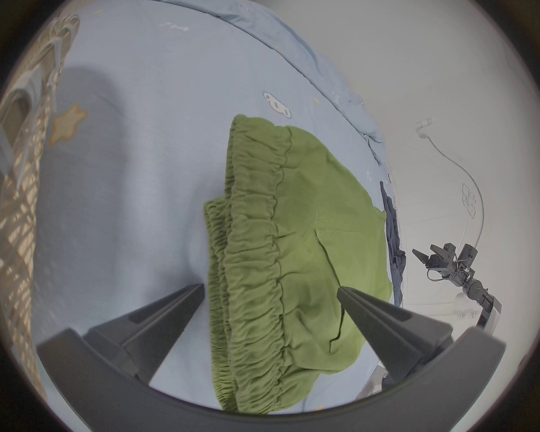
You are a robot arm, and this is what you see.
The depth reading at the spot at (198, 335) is 7.0 cm.
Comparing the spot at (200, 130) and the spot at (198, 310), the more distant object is the spot at (200, 130).
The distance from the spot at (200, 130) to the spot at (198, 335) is 14.7 cm.
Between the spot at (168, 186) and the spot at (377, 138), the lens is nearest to the spot at (168, 186).
